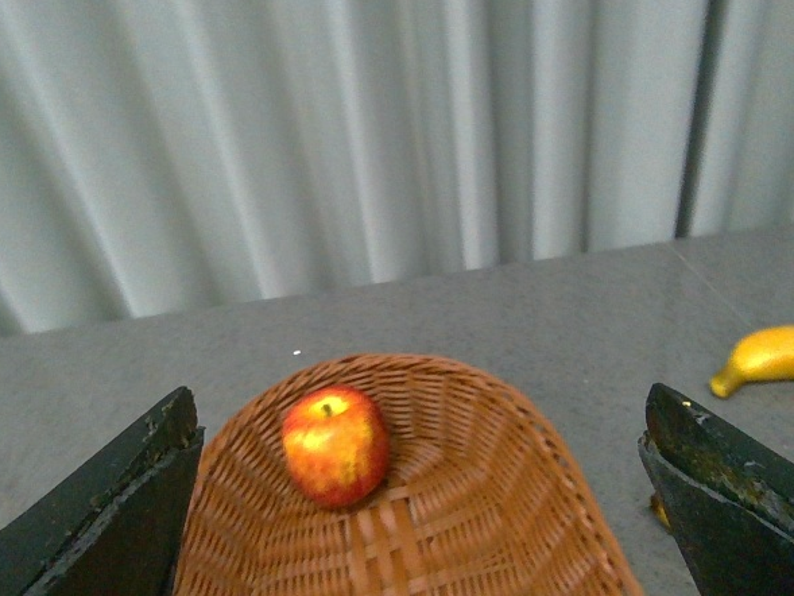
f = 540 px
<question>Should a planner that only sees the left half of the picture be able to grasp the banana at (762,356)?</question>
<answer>no</answer>
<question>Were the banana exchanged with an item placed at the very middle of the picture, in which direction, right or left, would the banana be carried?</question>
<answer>left</answer>
